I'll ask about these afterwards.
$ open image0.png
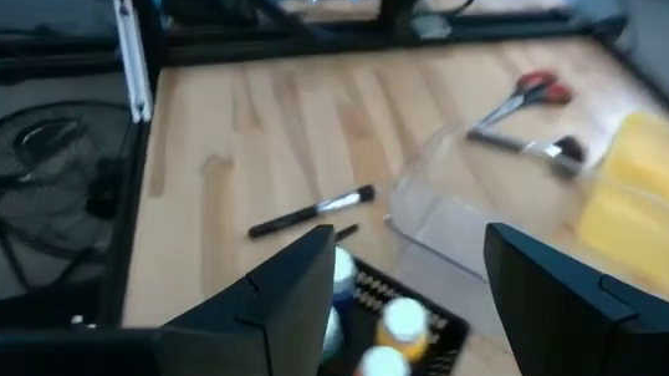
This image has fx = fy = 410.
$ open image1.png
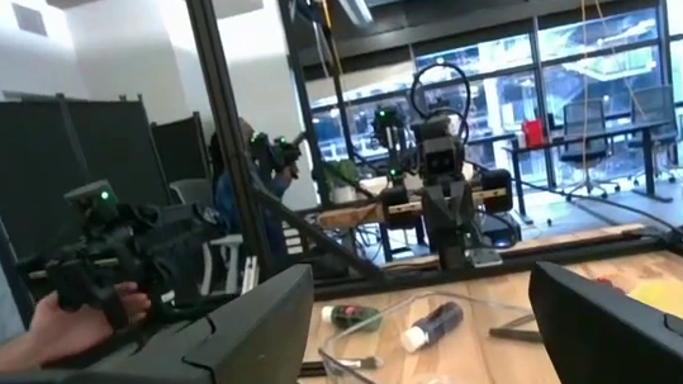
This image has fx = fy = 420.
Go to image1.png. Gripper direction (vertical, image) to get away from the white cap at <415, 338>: up.
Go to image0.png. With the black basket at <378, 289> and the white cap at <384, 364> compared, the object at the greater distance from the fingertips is the black basket.
